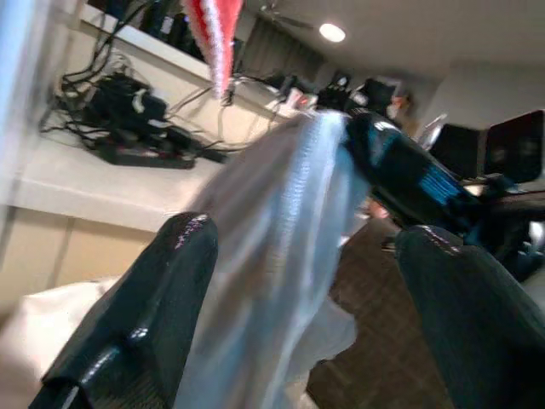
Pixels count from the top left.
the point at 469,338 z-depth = 6.9 cm.
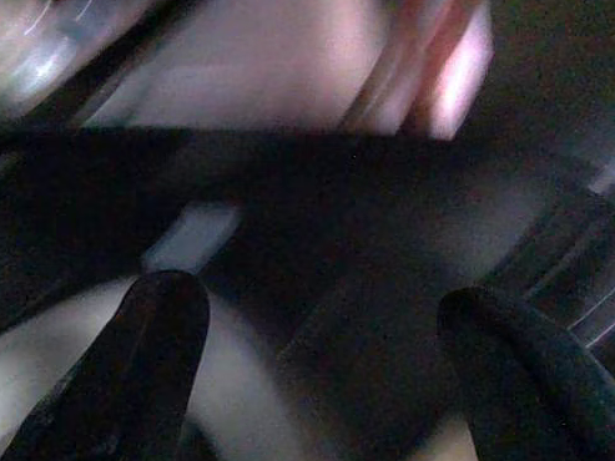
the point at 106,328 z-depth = 7.9 cm.
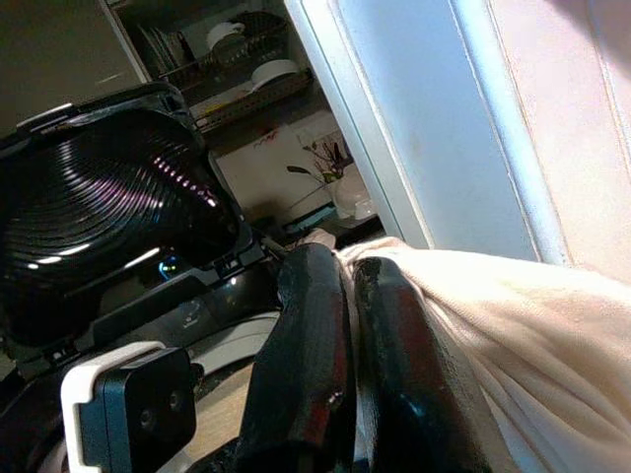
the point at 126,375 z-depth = 14.1 cm.
